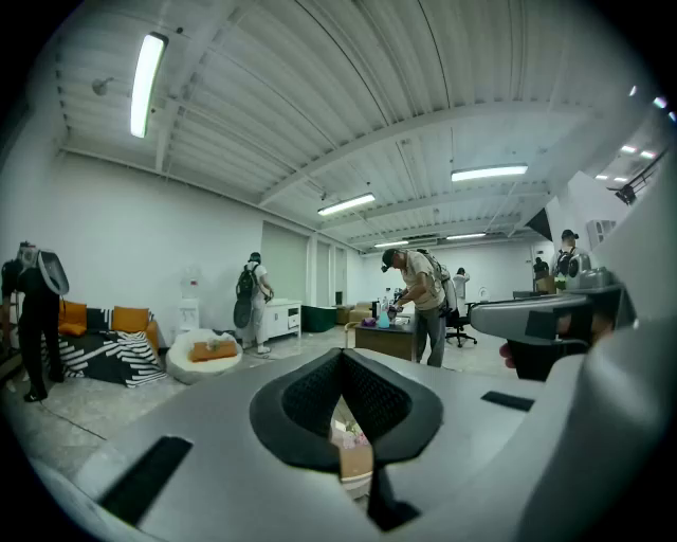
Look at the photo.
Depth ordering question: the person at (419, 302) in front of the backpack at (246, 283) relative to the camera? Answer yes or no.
yes
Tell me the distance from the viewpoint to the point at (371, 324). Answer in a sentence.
The camera sees the point at (371, 324) at a depth of 127.2 centimeters.
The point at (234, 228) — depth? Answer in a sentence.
The distance from the camera to the point at (234, 228) is 262.1 centimeters.
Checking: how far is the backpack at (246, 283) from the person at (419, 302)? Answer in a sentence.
The distance from the backpack at (246, 283) to the person at (419, 302) is 235.7 centimeters.
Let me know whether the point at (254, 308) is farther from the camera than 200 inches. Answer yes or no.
no
